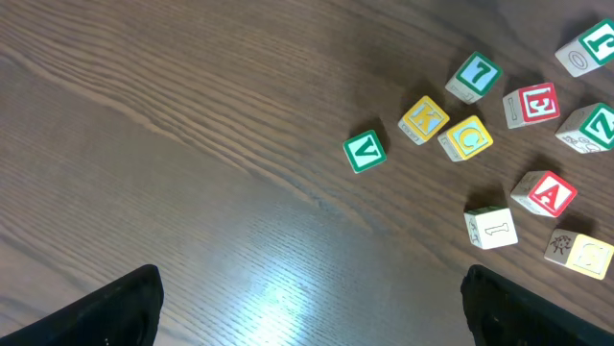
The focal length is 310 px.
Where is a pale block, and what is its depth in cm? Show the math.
Pixel: (491, 229)
Endpoints: (486, 208), (495, 247)
Apparent size = sqrt((495 - 486)**2 + (247 - 208)**2) = 40 px
True size ~ 3.4 cm
Distance = focal length * true size / apparent size = 310 * 3.4 / 40 = 26.4 cm
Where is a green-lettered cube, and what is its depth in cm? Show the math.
Pixel: (363, 148)
Endpoints: (348, 159), (380, 144)
Apparent size = sqrt((380 - 348)**2 + (159 - 144)**2) = 35 px
True size ~ 3.1 cm
Distance = focal length * true size / apparent size = 310 * 3.1 / 35 = 27.5 cm
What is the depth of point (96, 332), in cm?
6.8
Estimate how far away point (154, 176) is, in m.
0.336
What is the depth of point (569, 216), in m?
0.285
